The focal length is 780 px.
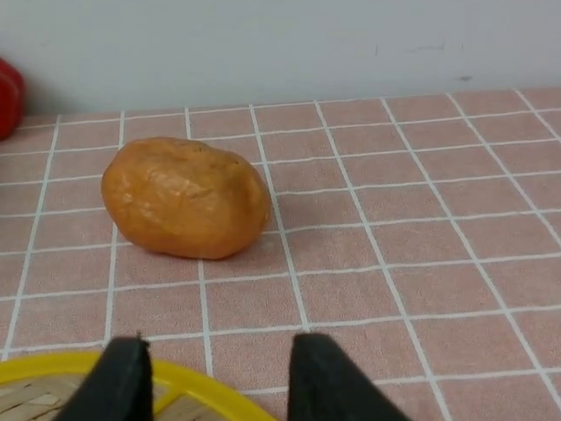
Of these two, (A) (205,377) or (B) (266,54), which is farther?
(B) (266,54)

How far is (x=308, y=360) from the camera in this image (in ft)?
0.348

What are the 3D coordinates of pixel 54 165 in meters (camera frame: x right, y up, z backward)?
(-0.138, 0.028, -0.469)

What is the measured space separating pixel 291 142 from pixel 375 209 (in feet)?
0.281

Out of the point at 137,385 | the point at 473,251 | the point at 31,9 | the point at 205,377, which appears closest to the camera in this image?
the point at 137,385

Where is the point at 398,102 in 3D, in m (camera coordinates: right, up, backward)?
(0.079, 0.072, -0.536)

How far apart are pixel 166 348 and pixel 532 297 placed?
16.6cm

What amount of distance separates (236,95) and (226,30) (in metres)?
0.049

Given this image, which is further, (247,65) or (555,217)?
(247,65)

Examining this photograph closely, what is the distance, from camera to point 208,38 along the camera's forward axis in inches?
20.35

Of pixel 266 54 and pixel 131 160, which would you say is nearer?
pixel 131 160

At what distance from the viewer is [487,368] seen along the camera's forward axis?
336 mm

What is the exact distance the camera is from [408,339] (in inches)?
13.74

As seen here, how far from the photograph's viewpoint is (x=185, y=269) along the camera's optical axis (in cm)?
38.5

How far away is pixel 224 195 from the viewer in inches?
14.26

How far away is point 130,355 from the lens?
10.5 cm

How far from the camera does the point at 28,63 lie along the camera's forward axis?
0.516 metres

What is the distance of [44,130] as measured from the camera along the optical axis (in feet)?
1.675

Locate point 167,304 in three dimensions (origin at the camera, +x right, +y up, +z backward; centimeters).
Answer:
(-5.3, -4.4, -36.4)

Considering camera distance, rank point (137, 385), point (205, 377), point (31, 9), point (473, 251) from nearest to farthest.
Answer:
point (137, 385), point (205, 377), point (473, 251), point (31, 9)

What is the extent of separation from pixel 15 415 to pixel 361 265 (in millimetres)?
177

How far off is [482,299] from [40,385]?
199 mm

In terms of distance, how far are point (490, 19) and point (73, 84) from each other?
28.1cm
